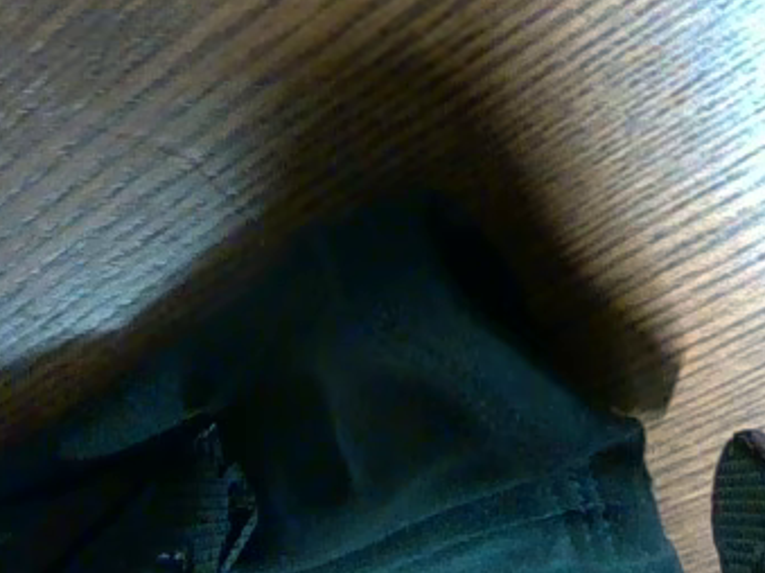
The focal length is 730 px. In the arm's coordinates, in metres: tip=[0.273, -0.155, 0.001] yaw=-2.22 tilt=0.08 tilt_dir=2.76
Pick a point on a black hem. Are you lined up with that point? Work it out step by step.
Black hem: at (434, 425)
Going straight down, the gripper lands at: (472, 458)
Offset right in the picture ≈ -0.005 m
Offset up in the picture ≈ 0.005 m
Picture right, in the arm's axes = (cos(yaw), sin(yaw)) = (cos(-2.22), sin(-2.22)) = (-0.605, -0.797)
Picture up, in the arm's axes = (-sin(yaw), cos(yaw)) = (0.797, -0.605)
Move = offset right · picture right + offset up · picture up = -0.005 · (-0.605, -0.797) + 0.005 · (0.797, -0.605) = (0.007, 0.001) m
New position = tip + move = (0.273, -0.155) + (0.007, 0.001) = (0.280, -0.154) m
Distance to move = √(0.007² + 0.001²) = 0.007 m
Lined up (within 0.02 m)? 0.007 < 0.02, so yes
